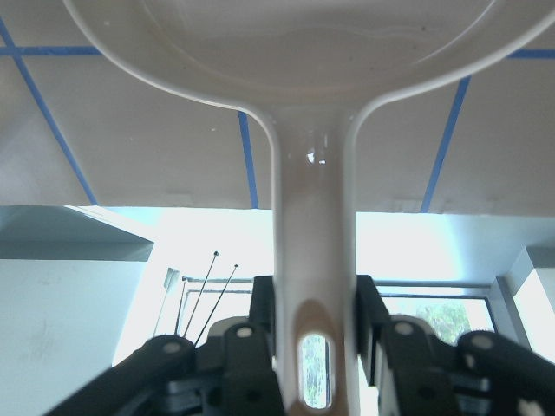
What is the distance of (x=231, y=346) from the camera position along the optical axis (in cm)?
10.3

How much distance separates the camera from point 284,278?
0.148 metres

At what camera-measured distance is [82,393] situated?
0.280 feet

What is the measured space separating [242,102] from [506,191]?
18.50 inches

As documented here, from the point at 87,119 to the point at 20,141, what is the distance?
10.7cm

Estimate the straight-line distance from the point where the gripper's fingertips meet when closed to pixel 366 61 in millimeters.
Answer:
122

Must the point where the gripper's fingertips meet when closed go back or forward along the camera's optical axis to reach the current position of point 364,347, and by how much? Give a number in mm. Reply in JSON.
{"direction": "back", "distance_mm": 24}

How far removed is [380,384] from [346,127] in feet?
0.285

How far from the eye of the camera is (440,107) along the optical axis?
443 mm

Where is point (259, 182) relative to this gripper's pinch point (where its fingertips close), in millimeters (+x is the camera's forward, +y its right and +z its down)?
(374, -44, -70)

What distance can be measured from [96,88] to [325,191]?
397 millimetres

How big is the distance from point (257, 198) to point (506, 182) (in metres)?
0.319

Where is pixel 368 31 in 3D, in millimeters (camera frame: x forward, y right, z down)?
(200, 42, -86)

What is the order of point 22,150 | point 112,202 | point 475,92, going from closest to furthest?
1. point 475,92
2. point 22,150
3. point 112,202

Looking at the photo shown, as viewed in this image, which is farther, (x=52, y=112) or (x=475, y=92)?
(x=52, y=112)

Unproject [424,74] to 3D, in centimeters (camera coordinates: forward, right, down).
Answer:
(16.8, 5.8, -5.5)

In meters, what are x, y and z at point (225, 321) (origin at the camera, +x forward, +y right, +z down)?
(0.116, -0.017, 0.033)

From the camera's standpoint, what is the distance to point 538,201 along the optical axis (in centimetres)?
52.6

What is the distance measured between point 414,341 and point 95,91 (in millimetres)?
457

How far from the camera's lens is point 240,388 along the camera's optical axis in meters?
0.079

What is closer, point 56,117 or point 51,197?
point 56,117

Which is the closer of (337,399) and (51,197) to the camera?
(337,399)

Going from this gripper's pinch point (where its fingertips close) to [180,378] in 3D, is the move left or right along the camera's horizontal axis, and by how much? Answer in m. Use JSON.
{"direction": "left", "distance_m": 0.037}

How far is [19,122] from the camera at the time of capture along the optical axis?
490mm

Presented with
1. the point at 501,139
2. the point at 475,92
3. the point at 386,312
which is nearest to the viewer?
the point at 386,312

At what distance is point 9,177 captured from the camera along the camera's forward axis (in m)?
0.557

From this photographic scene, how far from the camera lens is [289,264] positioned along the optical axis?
0.148 meters
